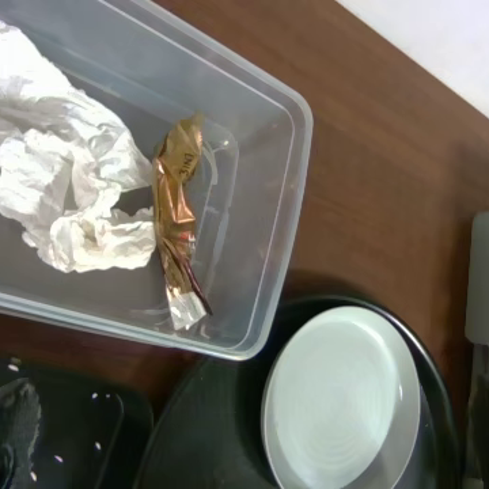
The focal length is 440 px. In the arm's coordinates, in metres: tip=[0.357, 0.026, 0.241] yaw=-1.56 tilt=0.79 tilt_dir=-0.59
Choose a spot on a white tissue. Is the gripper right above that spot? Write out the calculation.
White tissue: pixel (19, 137)
Where the gripper would land: (76, 344)
Error right in the picture ≈ -0.049 m
Error up in the picture ≈ 0.124 m
Picture right, in the arm's axes = (cos(yaw), sin(yaw)) = (cos(-1.56), sin(-1.56)) = (0.011, -1.000)
Picture up, in the arm's axes = (-sin(yaw), cos(yaw)) = (1.000, 0.011)
Move = error right × picture right + error up × picture up = -0.049 × (0.011, -1.000) + 0.124 × (1.000, 0.011) = (0.123, 0.050) m
Target = tip + move = (0.357, 0.026) + (0.123, 0.050) = (0.480, 0.076) m
Distance to move = √(0.123² + 0.050²) = 0.133 m
Lined up (within 0.02 m)? 0.133 ≥ 0.02, so no
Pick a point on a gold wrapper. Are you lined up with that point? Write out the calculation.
Gold wrapper: pixel (177, 160)
Where the gripper would land: (76, 344)
Error right in the picture ≈ 0.055 m
Error up in the picture ≈ 0.134 m
Picture right, in the arm's axes = (cos(yaw), sin(yaw)) = (cos(-1.56), sin(-1.56)) = (0.011, -1.000)
Picture up, in the arm's axes = (-sin(yaw), cos(yaw)) = (1.000, 0.011)
Move = error right × picture right + error up × picture up = 0.055 × (0.011, -1.000) + 0.134 × (1.000, 0.011) = (0.135, -0.054) m
Target = tip + move = (0.357, 0.026) + (0.135, -0.054) = (0.492, -0.028) m
Distance to move = √(0.135² + (-0.054)²) = 0.145 m
Lined up (within 0.02 m)? 0.145 ≥ 0.02, so no
